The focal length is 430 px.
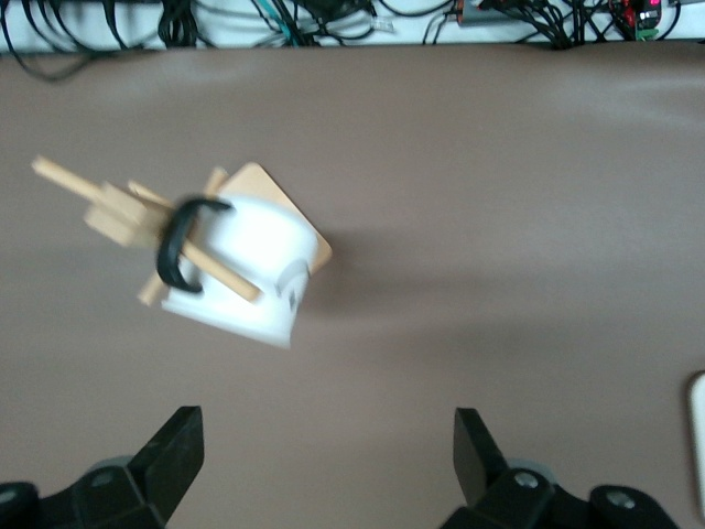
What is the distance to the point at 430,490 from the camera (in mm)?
576

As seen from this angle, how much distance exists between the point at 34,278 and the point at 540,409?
70.4cm

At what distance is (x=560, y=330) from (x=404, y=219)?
26.0 cm

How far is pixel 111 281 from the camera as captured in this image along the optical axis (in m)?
0.567

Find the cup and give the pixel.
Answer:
(248, 277)

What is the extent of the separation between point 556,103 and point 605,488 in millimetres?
596

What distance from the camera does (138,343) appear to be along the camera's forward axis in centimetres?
56.8

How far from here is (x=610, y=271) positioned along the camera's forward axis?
58.1cm

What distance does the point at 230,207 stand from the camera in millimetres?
276

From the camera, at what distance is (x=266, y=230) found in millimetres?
284

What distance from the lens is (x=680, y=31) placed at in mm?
583

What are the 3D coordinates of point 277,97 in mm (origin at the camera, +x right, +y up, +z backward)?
(-106, 231, -572)

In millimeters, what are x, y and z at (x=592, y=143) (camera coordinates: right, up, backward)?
(324, 172, -581)

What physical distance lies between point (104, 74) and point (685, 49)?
0.792m

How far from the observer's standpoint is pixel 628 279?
582mm
